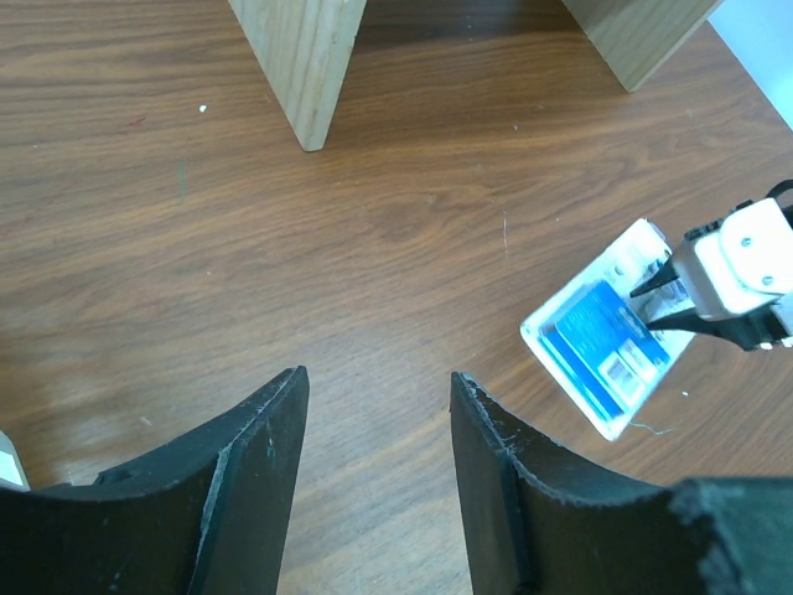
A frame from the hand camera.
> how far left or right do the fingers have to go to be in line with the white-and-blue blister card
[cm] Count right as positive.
14.4
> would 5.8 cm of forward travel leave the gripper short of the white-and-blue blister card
yes
